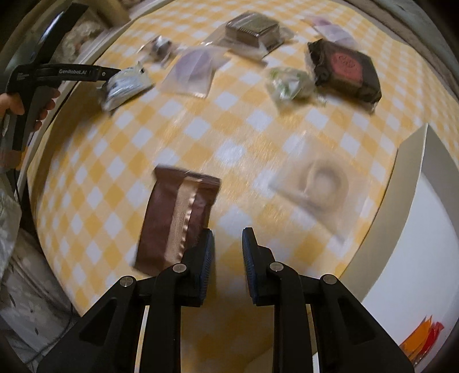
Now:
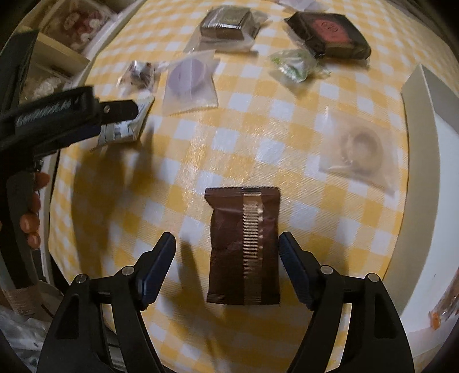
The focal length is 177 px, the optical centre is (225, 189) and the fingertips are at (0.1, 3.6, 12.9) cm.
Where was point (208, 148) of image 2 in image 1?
[180, 130]
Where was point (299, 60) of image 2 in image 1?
[296, 80]
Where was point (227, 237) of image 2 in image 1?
[159, 210]
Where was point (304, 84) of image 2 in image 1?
[293, 104]
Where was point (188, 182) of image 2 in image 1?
[151, 152]
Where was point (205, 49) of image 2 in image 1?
[220, 46]
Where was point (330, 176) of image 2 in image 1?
[278, 196]
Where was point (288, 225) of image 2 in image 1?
[217, 224]
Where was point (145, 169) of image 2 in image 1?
[125, 130]
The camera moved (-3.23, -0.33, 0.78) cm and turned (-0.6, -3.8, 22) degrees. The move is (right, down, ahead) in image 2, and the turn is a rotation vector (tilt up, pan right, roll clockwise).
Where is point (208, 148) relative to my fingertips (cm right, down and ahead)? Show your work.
Match in image 1: (180, 130)
Lens distortion: too large to triangulate
Depth ≈ 13.8 cm
Right of the camera = (x − centre x) × depth ÷ focal length = (208 − 225) × 13.8 ÷ 177 = -1.3 cm
Down from the camera = (y − centre y) × depth ÷ focal length = (148 − 189) × 13.8 ÷ 177 = -3.2 cm
Offset = (right, down, depth) − fingertips = (-1.3, -3.2, 13.8) − (0.1, 3.6, 12.9) = (-1.4, -6.8, 0.9) cm
Between the fingers? no
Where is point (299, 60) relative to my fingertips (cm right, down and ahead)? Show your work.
Match in image 1: (296, 80)
Lens distortion: too large to triangulate
Depth ≈ 11.5 cm
Right of the camera ≈ 6.5 cm
Down from the camera ≈ -11.3 cm
Offset = (right, down, depth) − fingertips = (6.5, -11.3, 11.5) − (0.1, 3.6, 12.9) = (6.4, -14.9, -1.4) cm
Between the fingers? no
